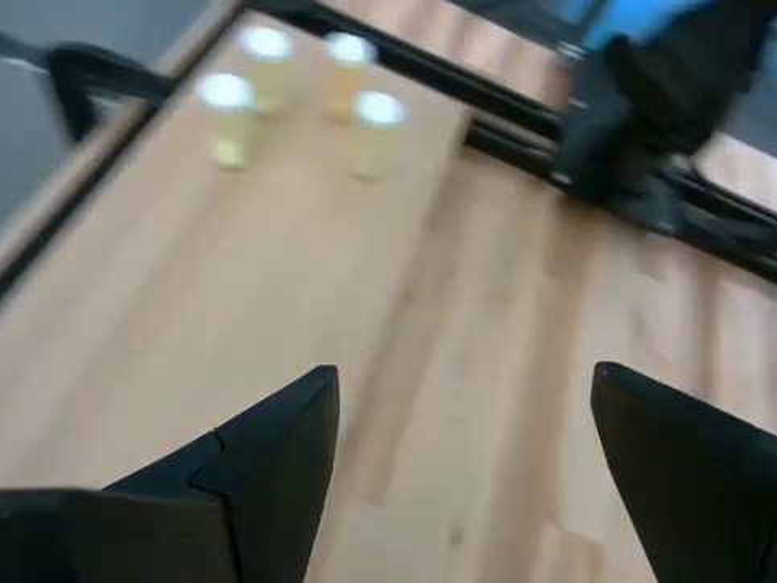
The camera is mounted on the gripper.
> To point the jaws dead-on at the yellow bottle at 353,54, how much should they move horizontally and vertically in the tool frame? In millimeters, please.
Left by 54 millimeters / up by 88 millimeters.
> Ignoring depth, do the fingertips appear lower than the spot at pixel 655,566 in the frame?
No.
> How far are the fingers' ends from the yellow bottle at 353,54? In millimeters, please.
Approximately 302 millimeters.
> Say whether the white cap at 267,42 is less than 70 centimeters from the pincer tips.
Yes.
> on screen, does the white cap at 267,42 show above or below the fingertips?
Above.
